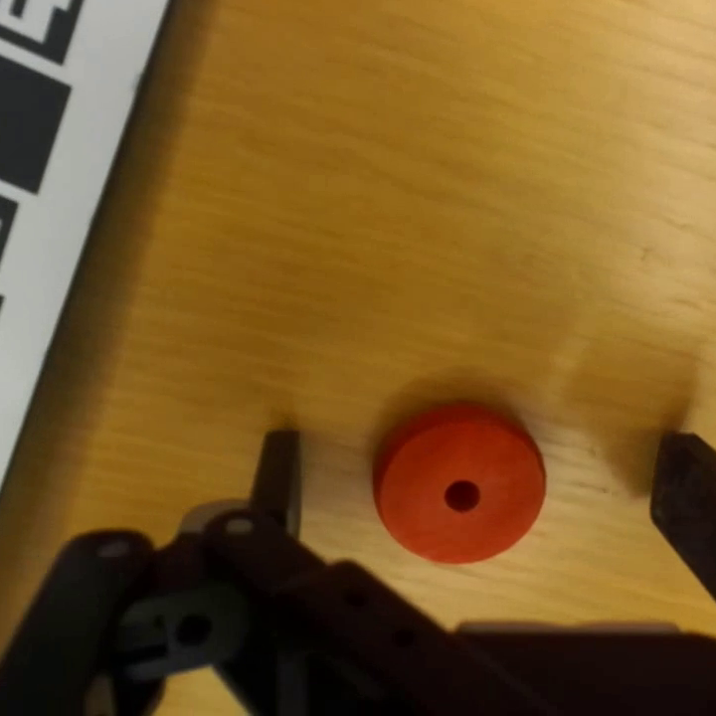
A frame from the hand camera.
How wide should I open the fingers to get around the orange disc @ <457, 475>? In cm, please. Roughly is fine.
4 cm

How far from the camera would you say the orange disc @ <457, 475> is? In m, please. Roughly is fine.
0.16 m

